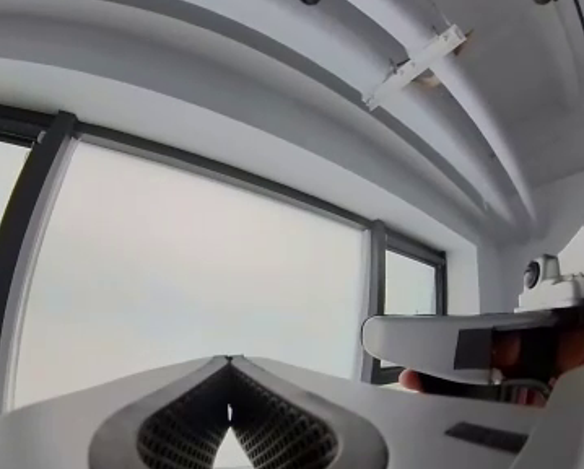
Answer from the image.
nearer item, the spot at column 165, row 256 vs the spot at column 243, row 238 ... the spot at column 165, row 256
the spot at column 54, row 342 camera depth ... 53.7 centimetres
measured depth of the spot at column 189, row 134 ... 80.7 centimetres
